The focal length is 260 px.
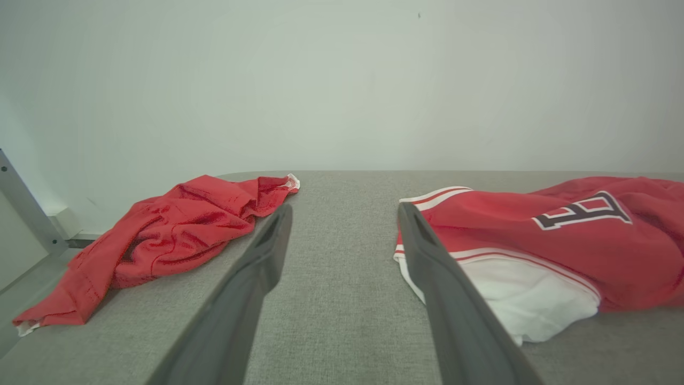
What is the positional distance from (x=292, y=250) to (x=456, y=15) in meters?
0.524

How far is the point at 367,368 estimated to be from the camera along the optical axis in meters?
0.180

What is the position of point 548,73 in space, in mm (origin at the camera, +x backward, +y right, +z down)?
(-511, 424, -266)

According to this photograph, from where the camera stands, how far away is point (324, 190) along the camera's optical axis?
39.2 centimetres

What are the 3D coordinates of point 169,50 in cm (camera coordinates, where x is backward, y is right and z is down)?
(-52.7, -35.7, -31.9)

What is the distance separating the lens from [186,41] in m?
0.519

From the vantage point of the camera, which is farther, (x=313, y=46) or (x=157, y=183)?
(x=157, y=183)

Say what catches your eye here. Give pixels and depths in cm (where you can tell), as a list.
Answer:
- metal strut (26, 208)
- garment (561, 240): 18.2 cm

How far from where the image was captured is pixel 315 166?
2.092ft

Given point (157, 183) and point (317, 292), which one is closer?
point (317, 292)

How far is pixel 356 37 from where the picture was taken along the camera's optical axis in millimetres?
504

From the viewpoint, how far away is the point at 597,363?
170mm

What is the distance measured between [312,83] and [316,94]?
2.5 cm

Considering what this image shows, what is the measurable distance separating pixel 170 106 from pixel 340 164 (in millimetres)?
409

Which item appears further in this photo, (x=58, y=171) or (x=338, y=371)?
(x=58, y=171)

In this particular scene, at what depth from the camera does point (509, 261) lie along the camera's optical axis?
0.197m

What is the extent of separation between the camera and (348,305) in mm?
220

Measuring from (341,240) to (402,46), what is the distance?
0.431 meters
